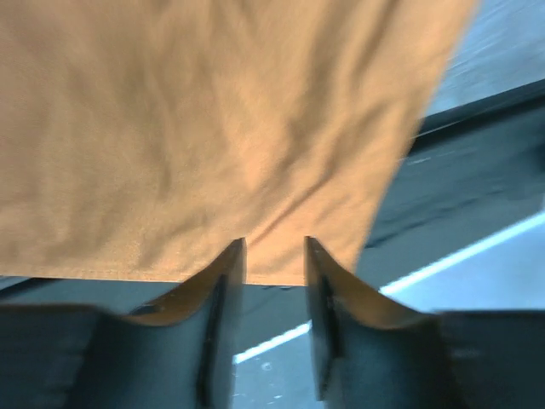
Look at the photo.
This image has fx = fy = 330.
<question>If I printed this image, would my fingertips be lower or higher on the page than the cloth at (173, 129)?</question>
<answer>The fingertips are lower in the image.</answer>
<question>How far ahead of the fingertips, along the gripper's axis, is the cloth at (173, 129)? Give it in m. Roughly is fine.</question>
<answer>About 0.05 metres along the axis.</answer>
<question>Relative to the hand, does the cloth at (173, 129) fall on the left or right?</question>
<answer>Left, that's it.</answer>
